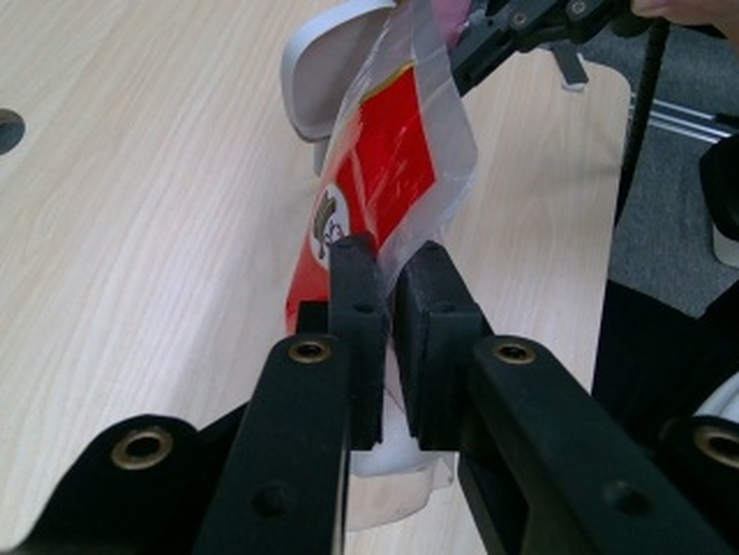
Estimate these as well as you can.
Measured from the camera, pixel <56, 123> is 410 mm away.
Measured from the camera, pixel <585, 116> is 454 mm away.
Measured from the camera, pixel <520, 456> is 62 mm away.
